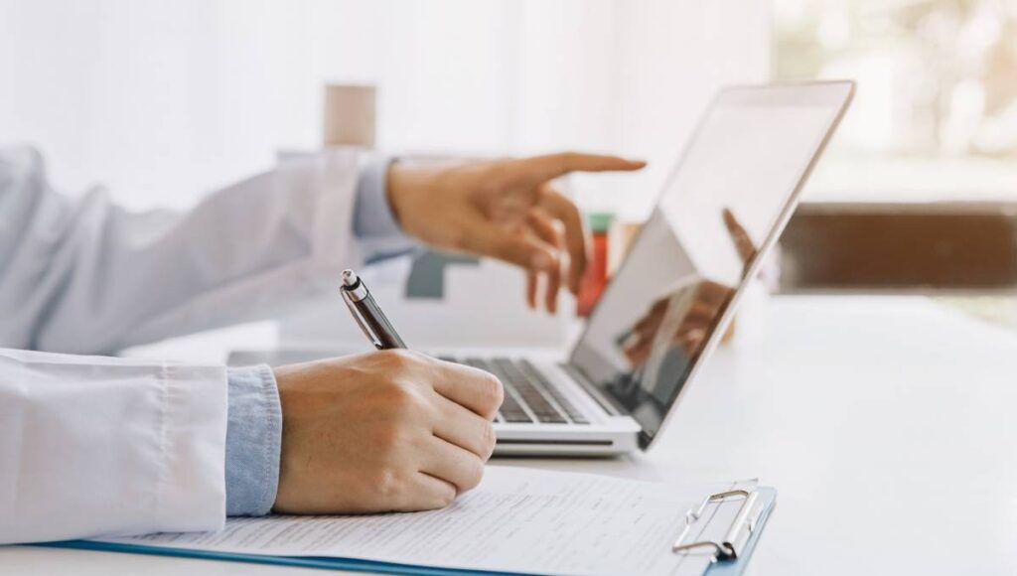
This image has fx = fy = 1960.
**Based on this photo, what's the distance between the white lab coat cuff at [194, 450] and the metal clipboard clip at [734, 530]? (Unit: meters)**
My estimate is 0.36 meters.

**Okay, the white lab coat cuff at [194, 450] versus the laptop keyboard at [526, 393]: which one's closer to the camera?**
Should be the white lab coat cuff.

